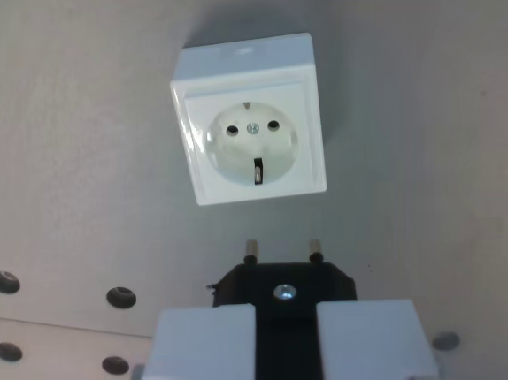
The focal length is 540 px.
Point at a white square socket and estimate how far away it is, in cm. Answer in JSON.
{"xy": [246, 95], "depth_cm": 22.1}
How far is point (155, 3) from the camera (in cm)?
25.2
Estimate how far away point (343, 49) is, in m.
0.260
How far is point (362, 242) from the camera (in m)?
0.316
